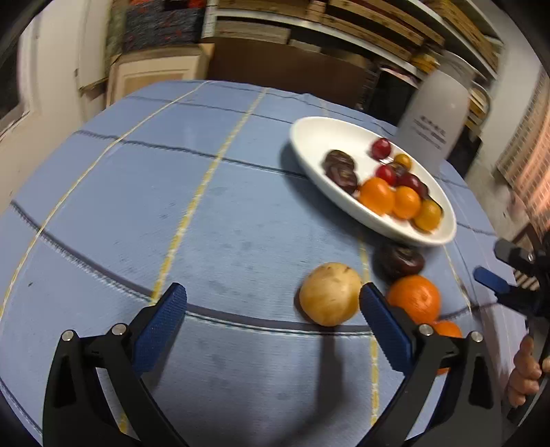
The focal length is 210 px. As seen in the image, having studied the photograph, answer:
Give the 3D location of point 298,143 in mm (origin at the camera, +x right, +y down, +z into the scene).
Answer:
(29, -92, 222)

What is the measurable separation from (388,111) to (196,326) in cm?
129.8

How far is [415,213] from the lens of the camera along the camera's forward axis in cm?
20.1

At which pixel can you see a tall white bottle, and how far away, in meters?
[437, 113], 0.285 meters

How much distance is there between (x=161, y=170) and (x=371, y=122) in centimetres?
53.3

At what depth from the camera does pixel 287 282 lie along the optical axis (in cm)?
14.9

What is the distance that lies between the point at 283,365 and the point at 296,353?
0.48 inches

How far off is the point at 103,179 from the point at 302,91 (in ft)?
3.526

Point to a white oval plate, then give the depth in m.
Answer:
[309,138], 0.271 m

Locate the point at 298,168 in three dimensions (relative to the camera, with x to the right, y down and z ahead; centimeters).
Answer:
(3.2, -7.0, 24.7)

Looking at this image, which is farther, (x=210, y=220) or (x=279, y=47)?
(x=279, y=47)

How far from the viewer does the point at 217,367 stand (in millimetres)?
101

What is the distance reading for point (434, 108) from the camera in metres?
0.284

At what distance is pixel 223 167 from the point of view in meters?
0.219

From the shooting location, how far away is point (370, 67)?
33.80 inches

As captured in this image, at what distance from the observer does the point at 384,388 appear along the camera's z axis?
103 millimetres

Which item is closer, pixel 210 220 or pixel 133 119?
pixel 210 220

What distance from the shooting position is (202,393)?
8.8 centimetres

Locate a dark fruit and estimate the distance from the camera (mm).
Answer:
[399, 262], 149 mm

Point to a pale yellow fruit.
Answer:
(328, 294)

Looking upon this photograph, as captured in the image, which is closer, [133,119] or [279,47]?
[133,119]

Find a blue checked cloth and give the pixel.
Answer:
(171, 189)
